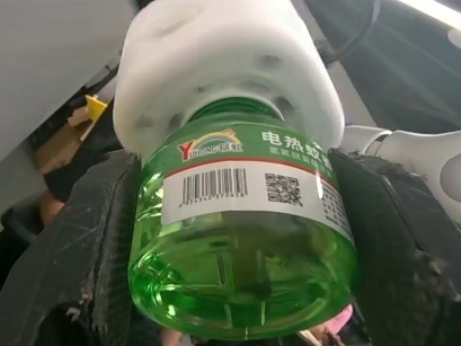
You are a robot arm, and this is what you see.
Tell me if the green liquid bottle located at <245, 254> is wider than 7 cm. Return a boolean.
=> false
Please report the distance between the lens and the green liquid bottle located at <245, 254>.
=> 0.072 m from the camera.
